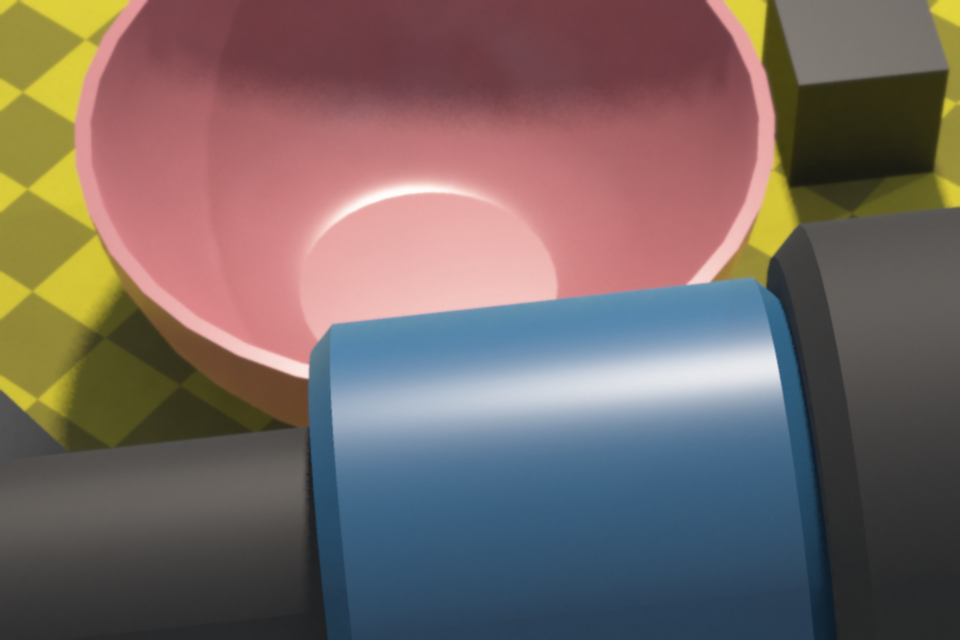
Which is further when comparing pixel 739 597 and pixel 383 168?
pixel 383 168

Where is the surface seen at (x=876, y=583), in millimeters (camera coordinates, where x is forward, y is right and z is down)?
(375, 45, 30)

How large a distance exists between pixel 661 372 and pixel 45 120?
0.328 m

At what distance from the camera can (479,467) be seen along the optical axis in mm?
386

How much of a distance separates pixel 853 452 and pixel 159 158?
298 millimetres

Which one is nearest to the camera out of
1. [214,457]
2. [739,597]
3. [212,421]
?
[739,597]

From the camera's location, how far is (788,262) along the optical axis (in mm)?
405

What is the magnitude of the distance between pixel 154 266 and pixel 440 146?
7.6 centimetres

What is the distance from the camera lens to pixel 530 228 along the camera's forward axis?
0.671 metres

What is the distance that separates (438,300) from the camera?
2.160 ft

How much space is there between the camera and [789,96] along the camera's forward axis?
2.201ft

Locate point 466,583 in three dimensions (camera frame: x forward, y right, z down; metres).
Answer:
(0.382, -0.002, 0.031)

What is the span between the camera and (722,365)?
0.392 m

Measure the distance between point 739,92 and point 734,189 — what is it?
0.019 m

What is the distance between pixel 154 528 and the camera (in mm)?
399

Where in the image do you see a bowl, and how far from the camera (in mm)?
(410, 163), 681 mm

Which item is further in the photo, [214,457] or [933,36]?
[933,36]

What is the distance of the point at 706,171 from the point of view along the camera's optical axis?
648mm
